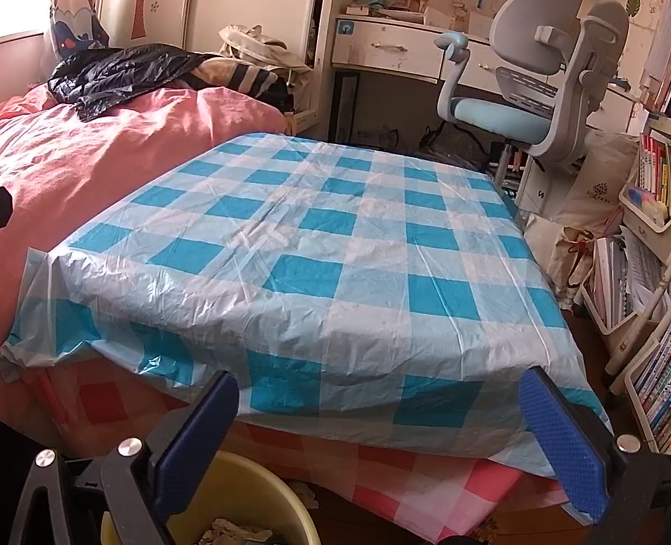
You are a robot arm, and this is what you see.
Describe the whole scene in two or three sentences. This is a cluttered room with a covered table in the middle, a bed on the left and a desk with an office chair at the back. Books and papers fill storage on the right, and a bin sits at the front. The two arms of a gripper reach in from the bottom of the view.
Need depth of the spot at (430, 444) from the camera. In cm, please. The spot at (430, 444) sits about 24.7 centimetres away.
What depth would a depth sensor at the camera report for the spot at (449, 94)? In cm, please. Its depth is about 80.1 centimetres.
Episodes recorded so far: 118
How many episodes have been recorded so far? 118 episodes
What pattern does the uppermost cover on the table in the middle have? It has a blue and white checked pattern.
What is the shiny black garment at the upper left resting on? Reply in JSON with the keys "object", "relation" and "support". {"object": "shiny black garment", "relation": "on", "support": "bed with pink bedding"}
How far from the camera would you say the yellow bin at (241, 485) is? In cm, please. I'd say 32.8 centimetres.
